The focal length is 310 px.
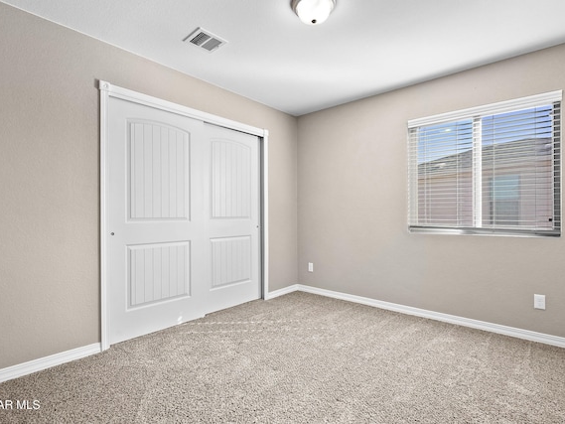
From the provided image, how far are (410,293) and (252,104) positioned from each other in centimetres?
284

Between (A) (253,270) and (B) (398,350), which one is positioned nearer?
(B) (398,350)

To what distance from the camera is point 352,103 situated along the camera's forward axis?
149 inches

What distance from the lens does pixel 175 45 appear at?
2.54 meters

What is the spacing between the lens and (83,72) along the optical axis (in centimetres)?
241

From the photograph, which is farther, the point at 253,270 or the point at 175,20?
the point at 253,270

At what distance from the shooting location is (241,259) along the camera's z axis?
3724 millimetres

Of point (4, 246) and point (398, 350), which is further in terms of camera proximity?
point (398, 350)

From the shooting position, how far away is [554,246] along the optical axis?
2.48m

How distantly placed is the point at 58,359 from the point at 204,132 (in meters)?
2.29

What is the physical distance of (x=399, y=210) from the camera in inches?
133

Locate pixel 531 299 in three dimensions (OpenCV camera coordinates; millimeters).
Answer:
(2128, 745, 2587)

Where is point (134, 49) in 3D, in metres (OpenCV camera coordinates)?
(-1.24, -1.37, 2.62)

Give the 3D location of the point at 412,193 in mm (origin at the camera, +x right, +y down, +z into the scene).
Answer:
(1424, -207, 3343)

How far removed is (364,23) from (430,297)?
8.59 ft

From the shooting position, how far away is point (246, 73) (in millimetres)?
3057

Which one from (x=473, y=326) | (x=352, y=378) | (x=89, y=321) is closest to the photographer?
(x=352, y=378)

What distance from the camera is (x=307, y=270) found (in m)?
4.28

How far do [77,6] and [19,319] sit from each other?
83.7 inches

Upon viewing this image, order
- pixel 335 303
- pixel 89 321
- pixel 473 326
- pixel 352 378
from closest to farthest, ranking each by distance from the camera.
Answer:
pixel 352 378 → pixel 89 321 → pixel 473 326 → pixel 335 303

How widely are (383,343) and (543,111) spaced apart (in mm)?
2363

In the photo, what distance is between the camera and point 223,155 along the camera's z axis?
3.49 metres

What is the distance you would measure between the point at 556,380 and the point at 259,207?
3086 mm
